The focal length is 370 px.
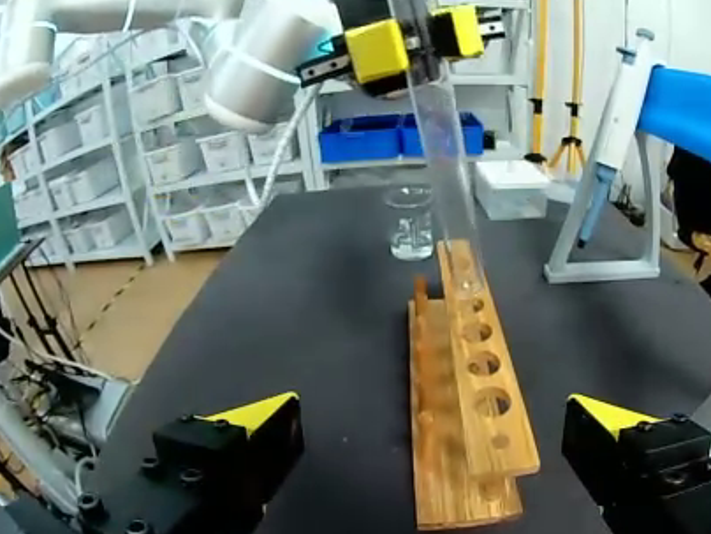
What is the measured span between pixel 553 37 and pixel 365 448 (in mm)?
2474

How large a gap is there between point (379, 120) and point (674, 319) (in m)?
2.101

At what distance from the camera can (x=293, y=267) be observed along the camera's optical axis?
1.748ft

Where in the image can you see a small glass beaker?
(412, 222)

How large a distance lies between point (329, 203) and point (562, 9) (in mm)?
2162

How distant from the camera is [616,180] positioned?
2.151 metres

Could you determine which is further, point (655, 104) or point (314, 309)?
point (314, 309)

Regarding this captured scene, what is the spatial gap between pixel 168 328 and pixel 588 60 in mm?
2957

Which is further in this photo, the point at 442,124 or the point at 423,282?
the point at 423,282

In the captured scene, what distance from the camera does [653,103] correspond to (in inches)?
8.86

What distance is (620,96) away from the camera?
0.243m

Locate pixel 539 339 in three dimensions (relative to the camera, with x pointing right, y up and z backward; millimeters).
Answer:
(178, -72, -328)

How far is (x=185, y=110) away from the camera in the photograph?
6.283 feet

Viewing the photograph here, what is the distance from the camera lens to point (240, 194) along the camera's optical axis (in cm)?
229.2

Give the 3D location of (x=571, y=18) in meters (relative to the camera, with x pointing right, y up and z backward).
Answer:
(1.255, 1.603, -1.664)

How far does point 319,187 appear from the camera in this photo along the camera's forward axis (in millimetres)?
2048

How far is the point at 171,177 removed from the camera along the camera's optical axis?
2.118 metres

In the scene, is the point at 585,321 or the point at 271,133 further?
the point at 271,133

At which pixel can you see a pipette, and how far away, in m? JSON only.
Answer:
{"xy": [613, 122], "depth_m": 0.256}
